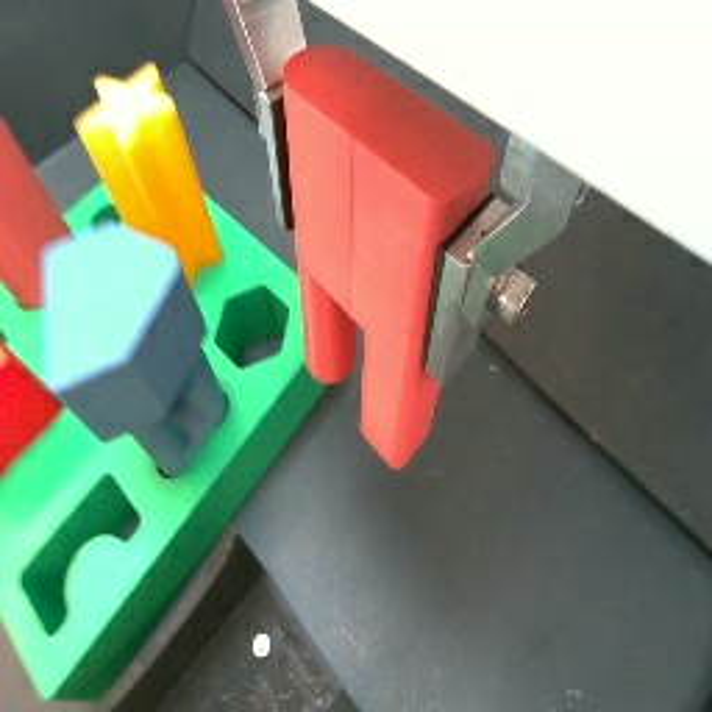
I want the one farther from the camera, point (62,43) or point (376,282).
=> point (62,43)
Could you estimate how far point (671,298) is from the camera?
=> around 27 centimeters
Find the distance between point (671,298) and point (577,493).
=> around 11 centimeters
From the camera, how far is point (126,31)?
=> around 47 centimeters
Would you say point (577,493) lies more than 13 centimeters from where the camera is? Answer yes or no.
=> yes
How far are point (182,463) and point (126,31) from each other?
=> around 40 centimeters
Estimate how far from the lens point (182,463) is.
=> around 26 centimeters
